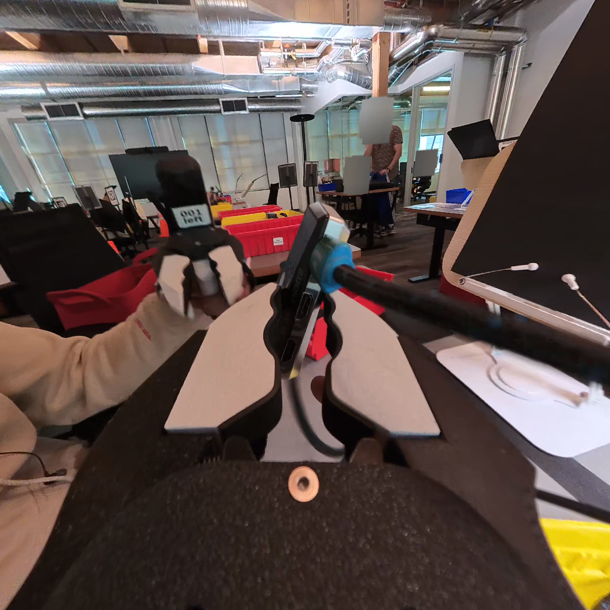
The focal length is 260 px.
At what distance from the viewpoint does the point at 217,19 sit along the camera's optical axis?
2729mm

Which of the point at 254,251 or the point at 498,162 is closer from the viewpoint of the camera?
the point at 498,162

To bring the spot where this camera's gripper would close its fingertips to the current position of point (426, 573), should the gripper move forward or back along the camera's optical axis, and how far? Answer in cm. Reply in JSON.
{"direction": "back", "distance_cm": 10.5}

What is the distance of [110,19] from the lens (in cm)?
255.0

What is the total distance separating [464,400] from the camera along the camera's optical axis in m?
0.071

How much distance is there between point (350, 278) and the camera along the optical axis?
93 mm

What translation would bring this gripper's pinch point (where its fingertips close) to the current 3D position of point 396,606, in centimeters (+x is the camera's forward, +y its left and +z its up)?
(-10.7, -1.4, -5.1)

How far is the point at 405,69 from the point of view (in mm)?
4341

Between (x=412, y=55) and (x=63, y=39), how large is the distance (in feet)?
16.970

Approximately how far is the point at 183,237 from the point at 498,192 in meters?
0.472

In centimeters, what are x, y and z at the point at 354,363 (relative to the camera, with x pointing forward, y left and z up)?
(8.2, -1.6, -1.9)

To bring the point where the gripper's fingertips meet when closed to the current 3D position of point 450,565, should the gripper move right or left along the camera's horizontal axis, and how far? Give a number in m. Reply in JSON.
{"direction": "right", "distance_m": 0.024}

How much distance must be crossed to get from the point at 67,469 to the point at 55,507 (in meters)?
0.064

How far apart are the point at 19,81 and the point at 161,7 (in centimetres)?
346.2

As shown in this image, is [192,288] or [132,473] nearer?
[132,473]

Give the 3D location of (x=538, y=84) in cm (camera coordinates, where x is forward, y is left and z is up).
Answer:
(355.9, -325.0, 307.3)

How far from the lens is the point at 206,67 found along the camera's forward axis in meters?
4.501

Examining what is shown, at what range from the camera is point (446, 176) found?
4650 millimetres

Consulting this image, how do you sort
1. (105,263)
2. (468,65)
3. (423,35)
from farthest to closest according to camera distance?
(468,65), (423,35), (105,263)

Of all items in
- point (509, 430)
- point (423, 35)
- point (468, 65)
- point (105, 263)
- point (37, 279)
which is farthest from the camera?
point (468, 65)

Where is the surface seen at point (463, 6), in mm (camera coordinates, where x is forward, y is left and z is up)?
(3244, -2012, 3780)

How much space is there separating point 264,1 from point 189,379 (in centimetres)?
423.3

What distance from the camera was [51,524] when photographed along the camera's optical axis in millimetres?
294

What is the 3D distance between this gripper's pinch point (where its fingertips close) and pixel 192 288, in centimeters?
21.9

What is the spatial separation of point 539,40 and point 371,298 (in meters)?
5.807

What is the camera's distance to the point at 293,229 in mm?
1052

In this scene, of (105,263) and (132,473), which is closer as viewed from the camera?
(132,473)
